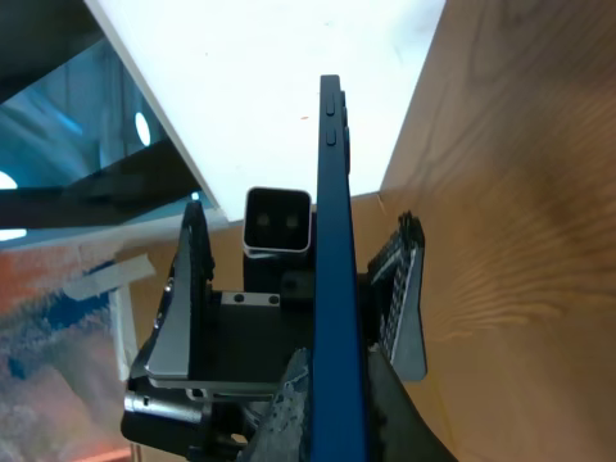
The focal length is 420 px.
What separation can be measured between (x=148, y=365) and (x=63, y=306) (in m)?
0.814

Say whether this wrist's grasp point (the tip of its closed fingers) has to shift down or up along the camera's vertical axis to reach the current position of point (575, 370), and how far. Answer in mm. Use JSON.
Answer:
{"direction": "down", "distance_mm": 90}

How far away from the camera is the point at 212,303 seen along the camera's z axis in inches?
8.91

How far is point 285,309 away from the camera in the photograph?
22.7 cm

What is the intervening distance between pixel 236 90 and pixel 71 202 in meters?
0.445

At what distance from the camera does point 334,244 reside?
97 mm

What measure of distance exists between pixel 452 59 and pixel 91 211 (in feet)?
2.324

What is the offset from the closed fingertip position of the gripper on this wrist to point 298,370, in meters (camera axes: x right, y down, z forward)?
(-0.006, -0.007, -0.012)

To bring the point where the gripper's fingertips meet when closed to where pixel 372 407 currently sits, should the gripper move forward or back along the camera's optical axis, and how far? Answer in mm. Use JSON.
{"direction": "back", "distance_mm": 26}

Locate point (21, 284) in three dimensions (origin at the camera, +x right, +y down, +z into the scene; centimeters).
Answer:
(-59.2, 11.0, 88.0)

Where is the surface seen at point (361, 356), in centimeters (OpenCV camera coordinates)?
(1.0, 2.3, 7.5)

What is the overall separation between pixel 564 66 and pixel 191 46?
36.2 centimetres

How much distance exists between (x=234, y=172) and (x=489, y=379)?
0.517 metres

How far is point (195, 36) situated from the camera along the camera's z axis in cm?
44.4

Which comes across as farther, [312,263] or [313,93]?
[313,93]

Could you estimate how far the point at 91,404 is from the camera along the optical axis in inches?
32.08

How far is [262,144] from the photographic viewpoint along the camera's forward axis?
668mm

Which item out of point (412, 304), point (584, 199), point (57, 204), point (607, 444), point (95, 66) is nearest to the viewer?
point (412, 304)

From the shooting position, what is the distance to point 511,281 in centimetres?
44.2

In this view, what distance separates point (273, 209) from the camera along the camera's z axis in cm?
26.3

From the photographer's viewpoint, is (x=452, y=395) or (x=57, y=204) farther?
(x=57, y=204)

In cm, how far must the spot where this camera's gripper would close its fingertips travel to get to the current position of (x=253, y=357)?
11.4

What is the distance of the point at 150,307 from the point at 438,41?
71.3 centimetres

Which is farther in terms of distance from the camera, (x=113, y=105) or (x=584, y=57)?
(x=113, y=105)

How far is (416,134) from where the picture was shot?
25.01 inches

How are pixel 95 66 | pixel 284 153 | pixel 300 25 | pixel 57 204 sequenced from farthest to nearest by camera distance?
pixel 57 204
pixel 284 153
pixel 95 66
pixel 300 25

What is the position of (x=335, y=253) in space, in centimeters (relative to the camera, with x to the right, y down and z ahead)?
(0.6, 0.5, 9.5)
